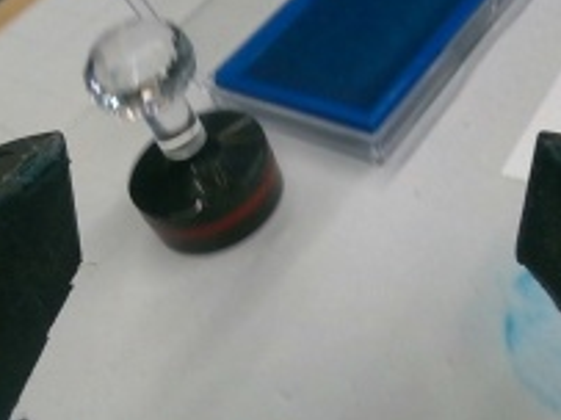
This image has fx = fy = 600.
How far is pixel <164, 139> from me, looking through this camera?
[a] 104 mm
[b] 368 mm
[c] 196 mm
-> c
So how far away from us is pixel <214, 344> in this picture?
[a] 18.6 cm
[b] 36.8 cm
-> a
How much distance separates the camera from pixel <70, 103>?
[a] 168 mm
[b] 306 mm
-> b
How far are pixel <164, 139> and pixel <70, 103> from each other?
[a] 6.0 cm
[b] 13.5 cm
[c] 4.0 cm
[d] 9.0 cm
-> b
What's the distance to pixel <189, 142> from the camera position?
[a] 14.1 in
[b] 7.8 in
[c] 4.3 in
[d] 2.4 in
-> b
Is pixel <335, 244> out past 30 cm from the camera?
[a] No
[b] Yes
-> a
